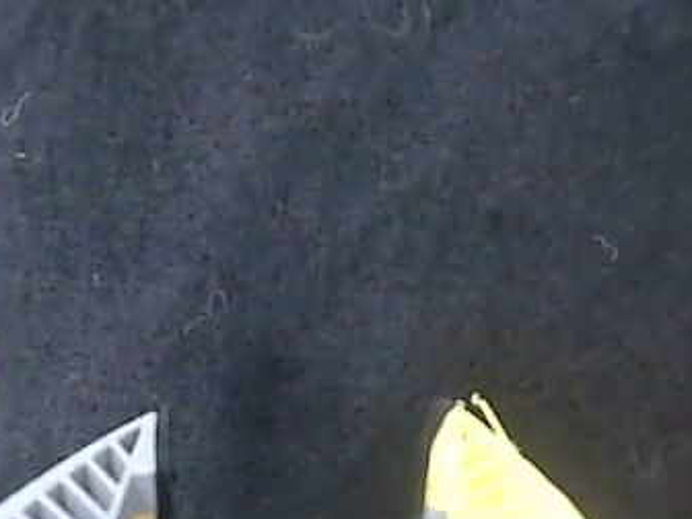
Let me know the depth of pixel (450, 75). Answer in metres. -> 0.141 m
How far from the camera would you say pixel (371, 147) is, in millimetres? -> 141 mm
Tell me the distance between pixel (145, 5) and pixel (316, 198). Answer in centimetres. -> 3.9 cm
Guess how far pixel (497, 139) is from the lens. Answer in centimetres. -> 14.1 cm
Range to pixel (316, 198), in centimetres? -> 14.0 cm
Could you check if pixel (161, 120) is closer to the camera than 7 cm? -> No
